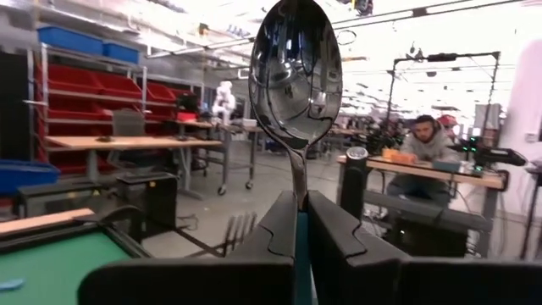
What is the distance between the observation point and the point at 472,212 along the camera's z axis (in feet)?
6.707

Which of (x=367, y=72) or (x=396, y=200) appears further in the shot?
(x=367, y=72)

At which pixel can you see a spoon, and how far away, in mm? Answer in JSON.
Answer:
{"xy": [295, 80], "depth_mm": 109}

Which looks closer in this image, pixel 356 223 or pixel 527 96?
pixel 356 223

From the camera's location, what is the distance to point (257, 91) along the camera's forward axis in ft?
0.356

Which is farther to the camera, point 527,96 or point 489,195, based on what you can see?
point 527,96

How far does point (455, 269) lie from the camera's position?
0.034 metres

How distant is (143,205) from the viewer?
7.678 feet

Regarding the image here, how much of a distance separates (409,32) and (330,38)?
4.683m

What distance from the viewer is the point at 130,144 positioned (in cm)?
275.4

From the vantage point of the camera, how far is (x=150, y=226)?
240.6cm

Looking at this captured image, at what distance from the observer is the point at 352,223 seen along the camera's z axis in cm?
7.5

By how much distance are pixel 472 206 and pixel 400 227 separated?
0.647 meters

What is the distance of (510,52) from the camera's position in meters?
3.448

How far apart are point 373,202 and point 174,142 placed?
7.429 feet

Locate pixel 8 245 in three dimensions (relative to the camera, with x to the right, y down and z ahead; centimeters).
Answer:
(-49.6, 17.1, 50.8)

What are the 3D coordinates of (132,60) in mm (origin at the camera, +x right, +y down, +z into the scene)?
(-1879, -1251, 3642)

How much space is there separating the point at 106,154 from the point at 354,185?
301.7 cm
